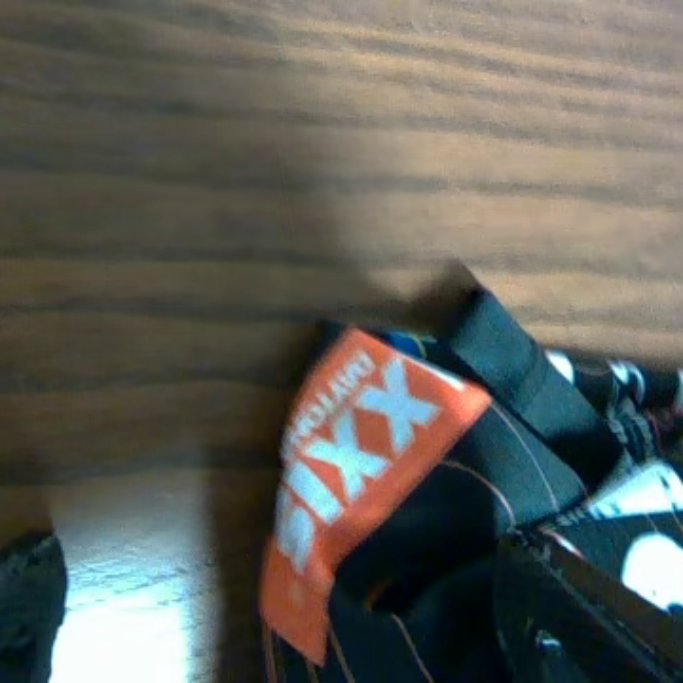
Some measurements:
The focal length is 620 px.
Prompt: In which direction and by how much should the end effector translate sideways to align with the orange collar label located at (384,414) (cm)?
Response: Right by 1.7 centimeters.

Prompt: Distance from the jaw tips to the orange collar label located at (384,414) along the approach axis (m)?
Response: Approximately 0.014 meters.

